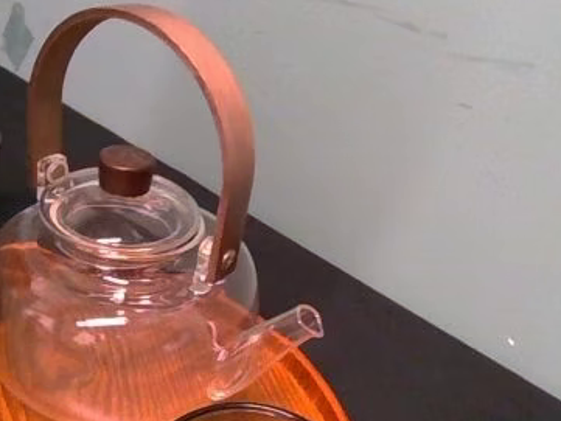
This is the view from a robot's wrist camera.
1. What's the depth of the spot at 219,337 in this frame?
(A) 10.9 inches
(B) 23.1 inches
(A)
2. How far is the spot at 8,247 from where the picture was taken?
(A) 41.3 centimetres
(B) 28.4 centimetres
(B)
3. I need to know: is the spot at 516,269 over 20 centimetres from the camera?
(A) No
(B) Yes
(B)
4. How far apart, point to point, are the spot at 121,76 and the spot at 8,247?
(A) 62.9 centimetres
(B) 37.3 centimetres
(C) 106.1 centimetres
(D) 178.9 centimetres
(B)
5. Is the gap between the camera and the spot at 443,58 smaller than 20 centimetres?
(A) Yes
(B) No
(B)
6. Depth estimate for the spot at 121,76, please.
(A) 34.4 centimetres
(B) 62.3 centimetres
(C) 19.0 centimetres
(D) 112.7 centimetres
(B)
